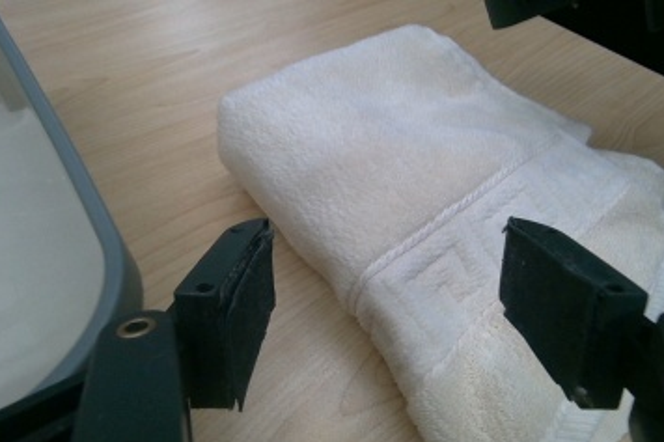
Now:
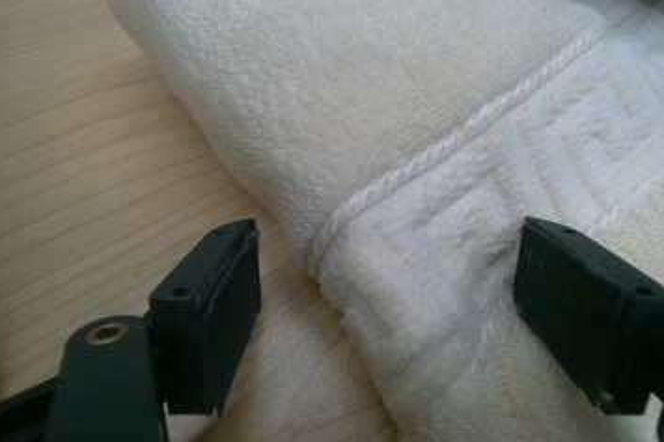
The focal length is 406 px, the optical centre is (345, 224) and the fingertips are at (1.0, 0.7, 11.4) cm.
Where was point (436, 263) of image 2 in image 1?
[420, 301]
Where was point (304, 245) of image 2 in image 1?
[346, 294]
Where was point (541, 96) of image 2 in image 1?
[481, 202]
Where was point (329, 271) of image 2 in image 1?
[360, 308]
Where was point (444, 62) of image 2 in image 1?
[419, 187]
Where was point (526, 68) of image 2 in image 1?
[468, 187]
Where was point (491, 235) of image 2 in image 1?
[456, 283]
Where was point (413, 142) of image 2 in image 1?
[403, 233]
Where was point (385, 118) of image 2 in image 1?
[385, 220]
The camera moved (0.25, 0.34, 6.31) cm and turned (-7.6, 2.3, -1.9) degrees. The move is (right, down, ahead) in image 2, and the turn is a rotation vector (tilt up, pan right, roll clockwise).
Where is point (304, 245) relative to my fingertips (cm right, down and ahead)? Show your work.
In image 1: (346, 294)
Lens distortion: small
With the camera's turn undone = (346, 294) rotated by (7.6, -2.3, 1.9) degrees = (328, 239)
Disparity in x = 328 - 304 = 24 px
Pixels from centre = 328 - 345 = -17 px
Depth = (focal length × move right - pixels from centre × move ahead) / disparity = (406 × 0.25 - (-17) × 6.31) / 24 = (101.5 - (-107.27)) / 24 = 208.77 / 24 = 8.7 cm
Right of the camera = (x - centre x) × depth / focal length = (304 - 345) × 8.7 / 406 = -0.9 cm
Down from the camera = (y - centre y) × depth / focal length = (245 - 224) × 8.7 / 406 = 0.4 cm
Offset = (right, down, depth) - fingertips = (-0.9, 0.4, 8.7) - (1.0, 0.7, 11.4) = (-1.9, -0.3, -2.7) cm
Between the fingers? maybe
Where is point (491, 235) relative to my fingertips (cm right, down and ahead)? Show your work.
In image 1: (456, 283)
Lens distortion: small
With the camera's turn undone = (456, 283) rotated by (7.6, -2.3, 1.9) degrees = (436, 232)
Disparity in x = 436 - 491 = -55 px
Pixels from centre = 436 - 345 = 91 px
Depth = (focal length × move right - pixels from centre × move ahead) / disparity = (406 × 0.25 - 91 × 6.31) / (-55) = (101.5 - 574.21) / (-55) = -472.71 / (-55) = 8.6 cm
Right of the camera = (x - centre x) × depth / focal length = (491 - 345) × 8.6 / 406 = 3.1 cm
Down from the camera = (y - centre y) × depth / focal length = (235 - 224) × 8.6 / 406 = 0.2 cm
Offset = (right, down, depth) - fingertips = (3.1, 0.2, 8.6) - (1.0, 0.7, 11.4) = (2.1, -0.5, -2.8) cm
Between the fingers? maybe
